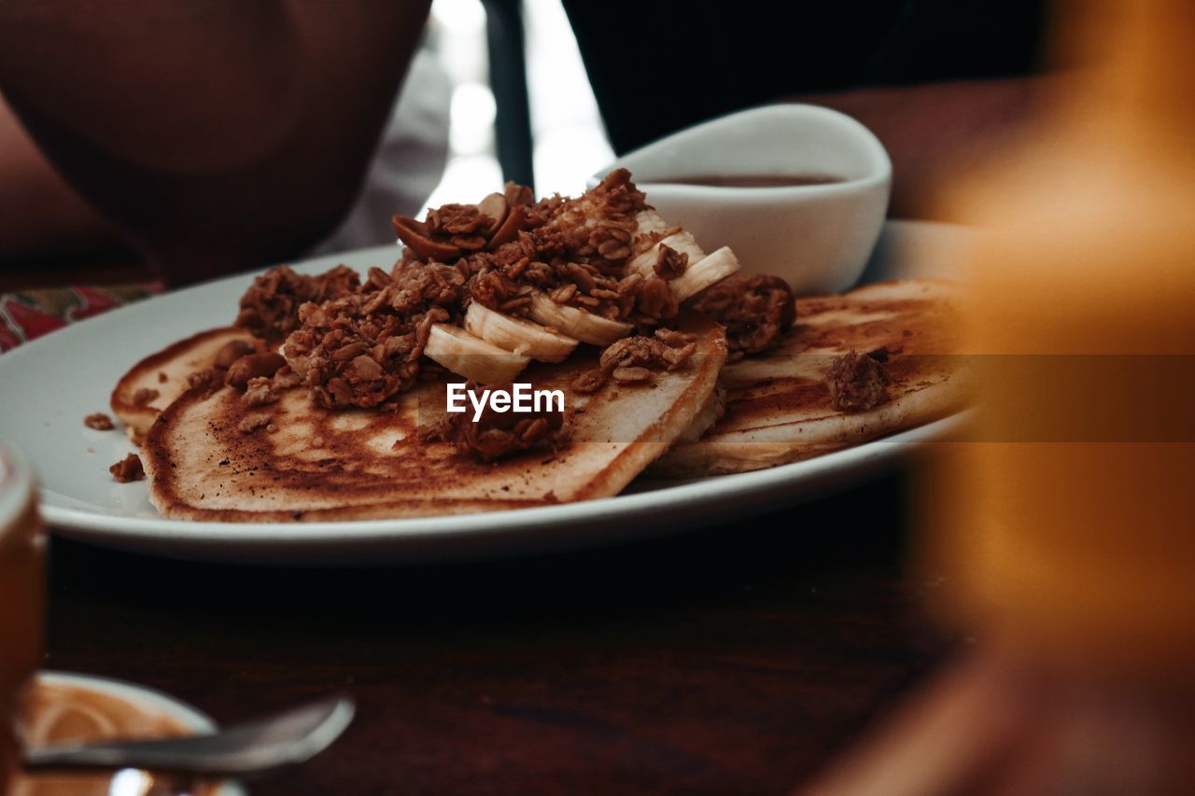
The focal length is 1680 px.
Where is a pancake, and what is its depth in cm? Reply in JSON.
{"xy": [400, 456], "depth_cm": 40.4}
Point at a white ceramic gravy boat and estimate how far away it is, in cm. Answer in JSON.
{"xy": [773, 214], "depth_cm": 53.3}
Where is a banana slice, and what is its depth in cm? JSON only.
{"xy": [517, 335], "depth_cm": 41.9}
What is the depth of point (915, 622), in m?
0.349
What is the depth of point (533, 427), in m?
0.387
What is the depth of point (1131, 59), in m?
0.226
